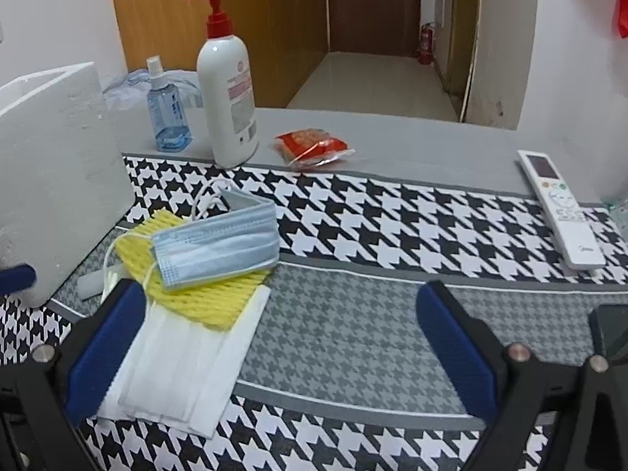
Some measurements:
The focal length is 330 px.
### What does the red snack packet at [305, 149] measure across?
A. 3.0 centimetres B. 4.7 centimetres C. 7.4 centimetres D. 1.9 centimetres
C

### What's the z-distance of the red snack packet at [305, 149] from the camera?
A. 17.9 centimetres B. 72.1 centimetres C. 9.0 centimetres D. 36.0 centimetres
D

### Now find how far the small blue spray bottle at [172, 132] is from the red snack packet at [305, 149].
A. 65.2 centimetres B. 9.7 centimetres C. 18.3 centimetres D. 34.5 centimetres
C

